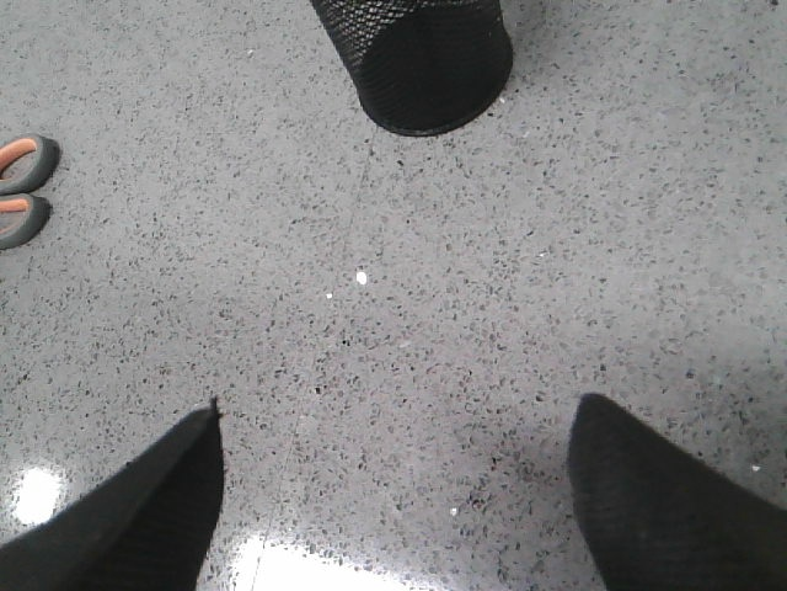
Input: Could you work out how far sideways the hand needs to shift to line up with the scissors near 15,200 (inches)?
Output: Left: 8.9 inches
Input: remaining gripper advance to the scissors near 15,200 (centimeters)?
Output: 26.5 centimeters
